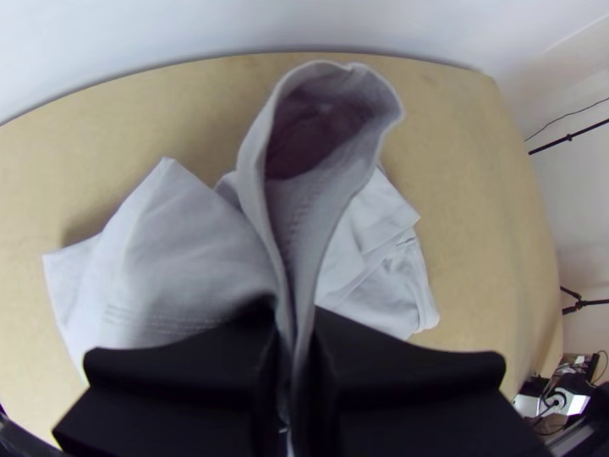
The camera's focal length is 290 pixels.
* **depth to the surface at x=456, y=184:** 38cm
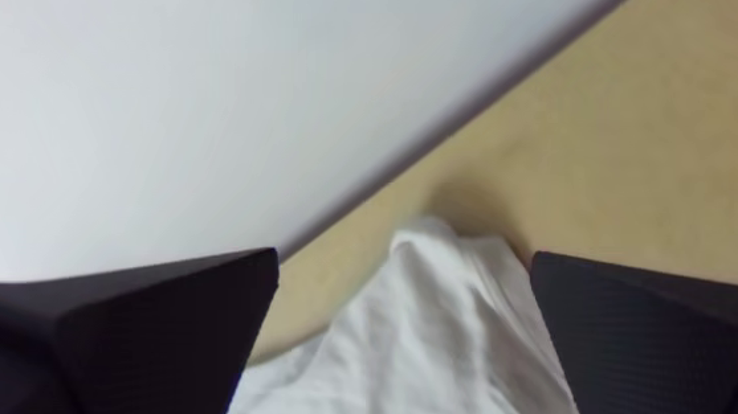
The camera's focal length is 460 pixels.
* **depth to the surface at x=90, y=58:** 23cm
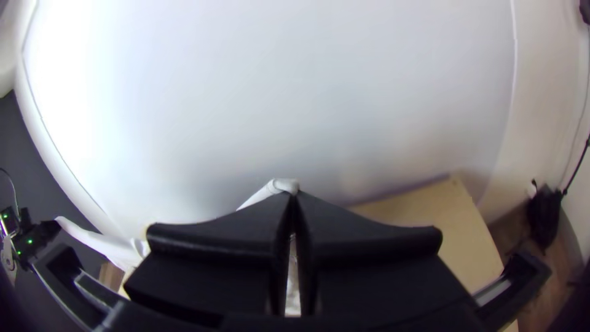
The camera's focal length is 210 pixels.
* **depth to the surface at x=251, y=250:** 4cm
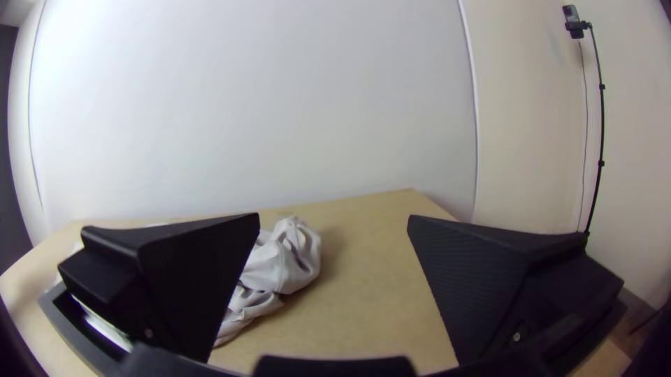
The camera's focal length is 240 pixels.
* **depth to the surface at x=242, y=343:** 18cm
